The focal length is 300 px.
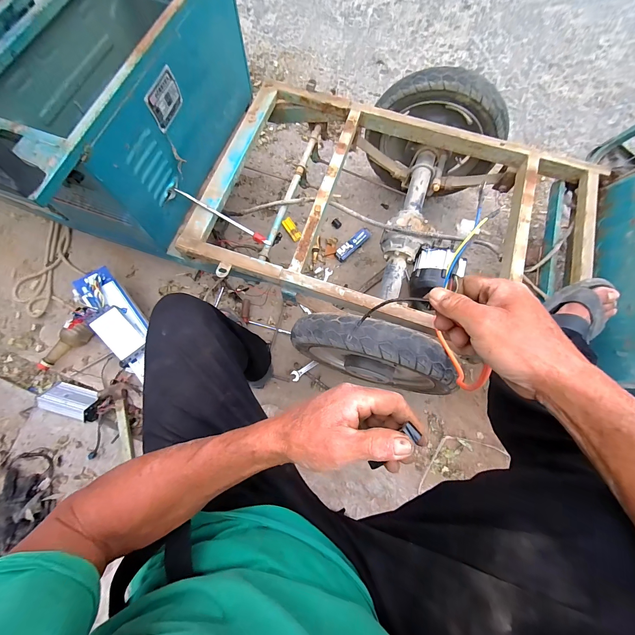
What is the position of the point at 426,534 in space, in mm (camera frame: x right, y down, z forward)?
(125, 248, 337)

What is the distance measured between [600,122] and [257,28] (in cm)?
159.9

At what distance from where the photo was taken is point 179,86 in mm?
642

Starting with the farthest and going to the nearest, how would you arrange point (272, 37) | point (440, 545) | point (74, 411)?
point (272, 37)
point (74, 411)
point (440, 545)

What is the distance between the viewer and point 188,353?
44.0 centimetres

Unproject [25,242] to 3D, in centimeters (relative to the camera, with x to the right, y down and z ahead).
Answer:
(-110.3, -28.4, 111.5)

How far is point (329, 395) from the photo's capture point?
0.895 ft

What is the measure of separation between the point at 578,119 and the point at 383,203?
0.958 metres

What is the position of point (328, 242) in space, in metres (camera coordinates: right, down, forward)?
(0.042, -0.279, 1.095)

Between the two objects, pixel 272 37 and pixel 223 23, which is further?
pixel 272 37

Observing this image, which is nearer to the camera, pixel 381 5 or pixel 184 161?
pixel 184 161

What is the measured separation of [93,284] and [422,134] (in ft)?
3.534

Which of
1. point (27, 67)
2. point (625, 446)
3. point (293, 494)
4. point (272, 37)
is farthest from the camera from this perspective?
point (272, 37)

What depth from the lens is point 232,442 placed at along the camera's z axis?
11.05 inches

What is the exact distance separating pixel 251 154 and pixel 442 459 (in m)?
1.311

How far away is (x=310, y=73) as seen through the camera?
134.6cm

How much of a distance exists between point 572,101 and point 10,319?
2.419m

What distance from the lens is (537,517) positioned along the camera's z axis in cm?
25.5

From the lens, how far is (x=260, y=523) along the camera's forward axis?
0.376 metres

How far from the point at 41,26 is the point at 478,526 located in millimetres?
1161

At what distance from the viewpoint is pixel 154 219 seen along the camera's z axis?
719mm

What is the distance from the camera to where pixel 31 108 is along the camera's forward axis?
2.176 feet

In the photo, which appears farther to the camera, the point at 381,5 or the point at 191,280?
the point at 381,5
